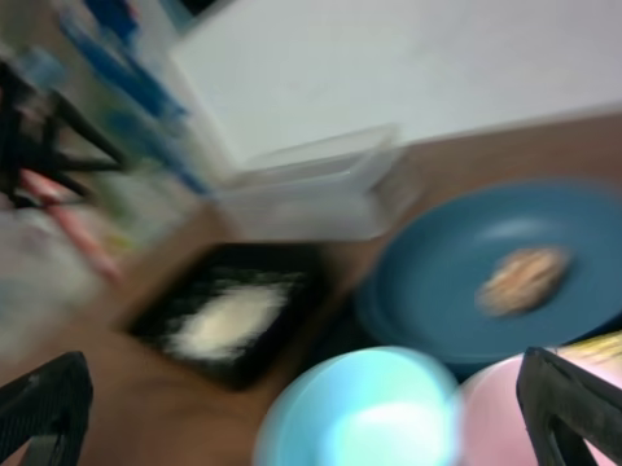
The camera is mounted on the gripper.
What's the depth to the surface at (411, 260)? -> 396 mm.
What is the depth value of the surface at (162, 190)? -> 1023 mm.
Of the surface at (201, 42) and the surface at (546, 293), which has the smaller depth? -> The surface at (546, 293).
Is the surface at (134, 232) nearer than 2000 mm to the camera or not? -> Yes.
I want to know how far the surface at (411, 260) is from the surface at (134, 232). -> 778 mm.
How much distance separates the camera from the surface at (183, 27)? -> 1011 mm.
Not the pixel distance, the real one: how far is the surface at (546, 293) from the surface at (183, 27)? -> 1012 mm.
